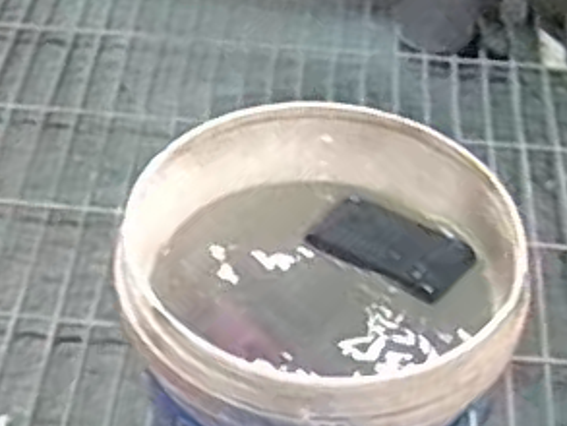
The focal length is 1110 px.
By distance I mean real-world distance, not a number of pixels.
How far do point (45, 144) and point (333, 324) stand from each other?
661 millimetres

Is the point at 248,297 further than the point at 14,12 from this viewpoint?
No

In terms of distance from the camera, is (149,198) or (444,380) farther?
(149,198)

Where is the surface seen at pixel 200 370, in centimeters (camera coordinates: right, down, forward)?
(-5.7, 10.8, 75.1)

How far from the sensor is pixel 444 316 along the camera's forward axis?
0.874m

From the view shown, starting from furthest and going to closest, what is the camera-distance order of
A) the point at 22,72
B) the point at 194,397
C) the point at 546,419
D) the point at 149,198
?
the point at 22,72, the point at 546,419, the point at 149,198, the point at 194,397

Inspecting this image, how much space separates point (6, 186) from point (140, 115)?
202 mm

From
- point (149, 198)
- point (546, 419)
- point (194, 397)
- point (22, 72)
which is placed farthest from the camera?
point (22, 72)

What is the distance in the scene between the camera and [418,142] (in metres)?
0.925

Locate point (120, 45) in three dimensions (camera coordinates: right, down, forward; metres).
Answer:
(-0.225, -0.230, 1.551)

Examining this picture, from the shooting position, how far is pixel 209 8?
159.3 cm

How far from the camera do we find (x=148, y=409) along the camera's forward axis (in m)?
1.120

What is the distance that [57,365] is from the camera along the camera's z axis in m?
1.173

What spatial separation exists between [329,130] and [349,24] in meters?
0.650

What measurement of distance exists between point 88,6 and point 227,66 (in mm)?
229

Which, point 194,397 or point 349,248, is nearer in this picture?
point 194,397

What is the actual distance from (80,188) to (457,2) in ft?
1.885

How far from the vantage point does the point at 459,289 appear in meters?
0.887

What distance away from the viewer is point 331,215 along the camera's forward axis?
93.6 centimetres

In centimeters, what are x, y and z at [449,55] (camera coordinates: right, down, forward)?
(23.1, -21.8, 156.6)

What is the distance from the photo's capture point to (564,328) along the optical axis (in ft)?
4.086

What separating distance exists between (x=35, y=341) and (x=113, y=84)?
433 mm

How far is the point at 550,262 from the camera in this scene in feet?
4.345
